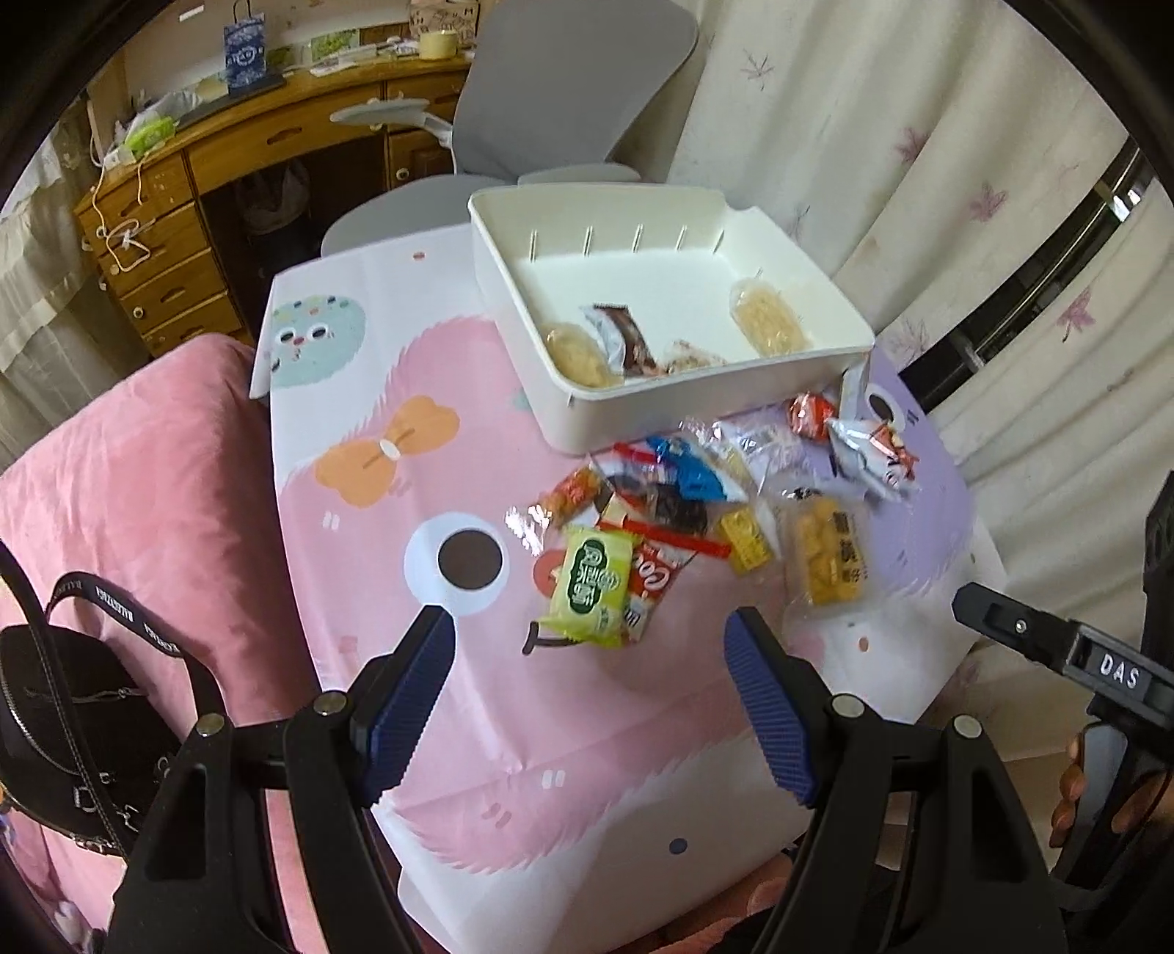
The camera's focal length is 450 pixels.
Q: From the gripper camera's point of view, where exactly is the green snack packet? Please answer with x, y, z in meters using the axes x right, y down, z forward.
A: (0.002, 0.057, 0.253)
